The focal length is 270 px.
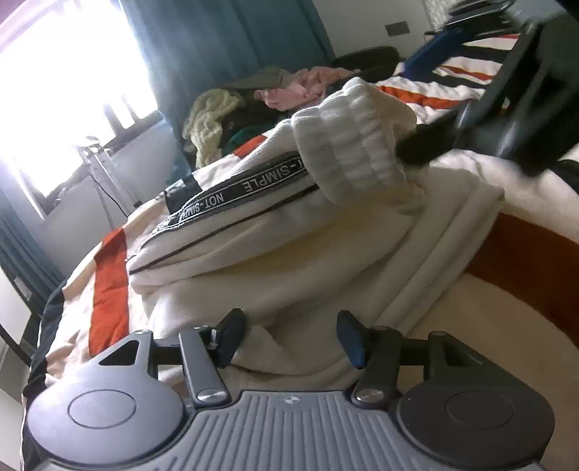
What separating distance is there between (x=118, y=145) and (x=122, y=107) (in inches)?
9.78

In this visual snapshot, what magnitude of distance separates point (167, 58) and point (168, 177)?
0.77 m

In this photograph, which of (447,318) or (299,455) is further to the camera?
(447,318)

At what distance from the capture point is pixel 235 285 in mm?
146

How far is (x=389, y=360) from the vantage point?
0.250ft

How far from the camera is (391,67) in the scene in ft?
3.82

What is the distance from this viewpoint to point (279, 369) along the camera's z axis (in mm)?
137

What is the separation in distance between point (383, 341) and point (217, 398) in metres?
0.06

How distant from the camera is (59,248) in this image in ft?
4.21

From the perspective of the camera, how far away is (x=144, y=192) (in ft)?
4.96

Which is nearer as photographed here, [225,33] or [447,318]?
[447,318]

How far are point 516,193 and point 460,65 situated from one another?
0.81 meters

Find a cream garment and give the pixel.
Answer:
[290, 254]

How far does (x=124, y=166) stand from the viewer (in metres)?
1.39

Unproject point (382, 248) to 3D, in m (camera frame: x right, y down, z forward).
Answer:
(0.052, -0.001, 0.151)

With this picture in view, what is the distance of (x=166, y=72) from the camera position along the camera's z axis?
1235 mm

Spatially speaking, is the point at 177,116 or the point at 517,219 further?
the point at 177,116

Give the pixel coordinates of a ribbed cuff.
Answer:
[347,141]

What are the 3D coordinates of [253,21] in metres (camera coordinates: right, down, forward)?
(-0.271, -1.568, 1.350)

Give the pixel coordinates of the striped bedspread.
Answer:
(109, 286)
